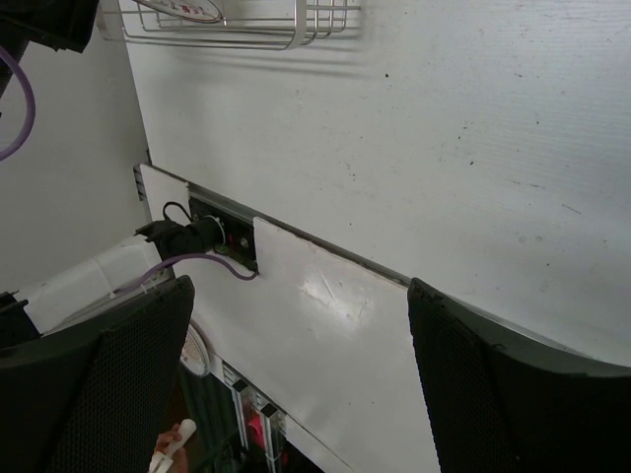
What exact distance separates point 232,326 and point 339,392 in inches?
12.76

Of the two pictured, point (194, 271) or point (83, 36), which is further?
point (194, 271)

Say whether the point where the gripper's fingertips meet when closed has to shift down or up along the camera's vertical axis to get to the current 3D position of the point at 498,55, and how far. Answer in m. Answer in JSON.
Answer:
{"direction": "up", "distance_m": 0.179}

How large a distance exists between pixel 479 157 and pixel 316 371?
50.7cm

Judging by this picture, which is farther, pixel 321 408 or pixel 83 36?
pixel 321 408

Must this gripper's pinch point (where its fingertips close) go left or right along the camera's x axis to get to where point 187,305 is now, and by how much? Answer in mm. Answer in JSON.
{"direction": "left", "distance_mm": 41}

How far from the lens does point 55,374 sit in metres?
0.071

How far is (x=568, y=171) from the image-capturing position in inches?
12.99

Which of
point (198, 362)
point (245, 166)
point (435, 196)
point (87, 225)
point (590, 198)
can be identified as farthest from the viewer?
point (198, 362)

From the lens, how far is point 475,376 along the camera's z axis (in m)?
0.085

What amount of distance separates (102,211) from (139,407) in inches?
36.45

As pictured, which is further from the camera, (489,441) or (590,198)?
(590,198)

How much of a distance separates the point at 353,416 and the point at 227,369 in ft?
1.470

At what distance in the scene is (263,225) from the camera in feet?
2.144

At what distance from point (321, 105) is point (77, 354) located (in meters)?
0.451

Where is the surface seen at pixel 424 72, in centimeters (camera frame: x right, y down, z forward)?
(10.8, -16.8, 38.0)

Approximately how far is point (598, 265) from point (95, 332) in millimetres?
397

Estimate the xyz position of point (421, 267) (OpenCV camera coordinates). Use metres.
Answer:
(0.130, 0.031, 0.475)

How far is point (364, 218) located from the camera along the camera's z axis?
0.505 metres

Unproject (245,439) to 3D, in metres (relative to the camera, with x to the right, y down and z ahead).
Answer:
(-0.195, 0.551, 1.073)

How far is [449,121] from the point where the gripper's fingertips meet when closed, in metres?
0.304

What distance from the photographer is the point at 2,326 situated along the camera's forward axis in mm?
484

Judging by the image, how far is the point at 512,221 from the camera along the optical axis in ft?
1.243

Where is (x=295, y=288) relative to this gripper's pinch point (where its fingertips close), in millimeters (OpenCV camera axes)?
(-29, 63, 517)

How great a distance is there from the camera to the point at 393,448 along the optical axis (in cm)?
66.1

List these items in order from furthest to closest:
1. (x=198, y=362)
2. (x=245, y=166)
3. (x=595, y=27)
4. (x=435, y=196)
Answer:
1. (x=198, y=362)
2. (x=245, y=166)
3. (x=435, y=196)
4. (x=595, y=27)

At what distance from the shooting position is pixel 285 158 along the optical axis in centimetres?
56.2
